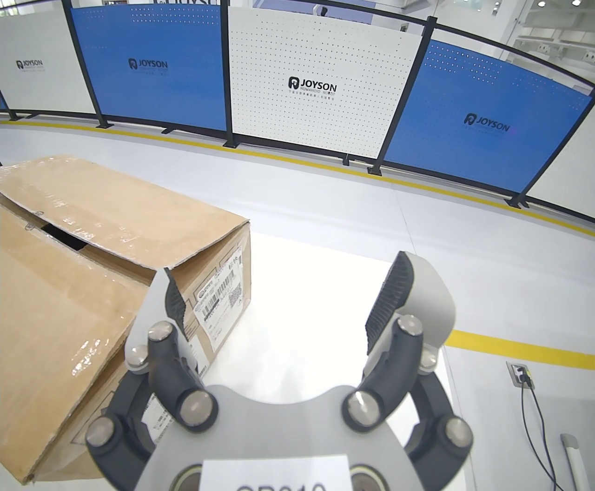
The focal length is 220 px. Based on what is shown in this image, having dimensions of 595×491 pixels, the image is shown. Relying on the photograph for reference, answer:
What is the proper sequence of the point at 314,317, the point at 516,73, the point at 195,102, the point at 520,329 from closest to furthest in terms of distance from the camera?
the point at 314,317 → the point at 520,329 → the point at 516,73 → the point at 195,102

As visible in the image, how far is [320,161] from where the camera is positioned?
220.1 centimetres

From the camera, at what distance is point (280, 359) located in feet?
1.022

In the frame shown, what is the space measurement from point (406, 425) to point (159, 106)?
2.820 metres

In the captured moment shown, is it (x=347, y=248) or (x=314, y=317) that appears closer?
(x=314, y=317)

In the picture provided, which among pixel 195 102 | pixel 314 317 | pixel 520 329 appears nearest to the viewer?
pixel 314 317

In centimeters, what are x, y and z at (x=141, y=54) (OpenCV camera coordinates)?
(-128.3, -170.3, 177.9)

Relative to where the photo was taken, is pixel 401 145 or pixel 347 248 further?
pixel 401 145

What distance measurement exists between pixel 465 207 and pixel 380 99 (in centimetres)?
118.8

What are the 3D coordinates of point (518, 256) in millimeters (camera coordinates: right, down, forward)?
(1643, 37, 1531)

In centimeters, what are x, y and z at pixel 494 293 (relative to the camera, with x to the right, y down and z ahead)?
(118.6, 24.2, 125.8)

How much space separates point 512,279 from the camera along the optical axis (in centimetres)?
135.8

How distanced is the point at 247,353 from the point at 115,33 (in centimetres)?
279.7

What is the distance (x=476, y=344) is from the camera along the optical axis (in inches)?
39.65

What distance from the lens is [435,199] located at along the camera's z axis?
6.393ft

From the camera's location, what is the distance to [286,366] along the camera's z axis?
0.306m

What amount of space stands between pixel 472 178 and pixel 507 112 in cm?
62.2

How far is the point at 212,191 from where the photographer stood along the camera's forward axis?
1655mm

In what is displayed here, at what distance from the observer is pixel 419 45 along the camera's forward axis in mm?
1489

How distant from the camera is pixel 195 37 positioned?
1657 mm

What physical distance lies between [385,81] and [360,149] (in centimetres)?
58.6

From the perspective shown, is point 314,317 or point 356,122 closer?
point 314,317

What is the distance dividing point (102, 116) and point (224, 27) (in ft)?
5.332
